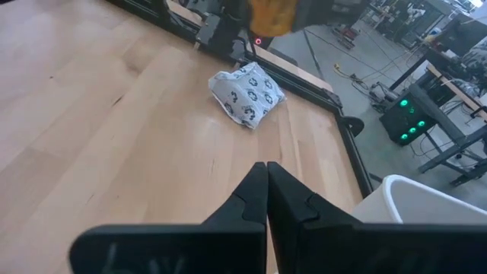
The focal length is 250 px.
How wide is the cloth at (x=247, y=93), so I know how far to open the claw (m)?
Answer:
0.109 m
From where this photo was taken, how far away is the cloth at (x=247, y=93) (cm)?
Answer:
46.9 cm
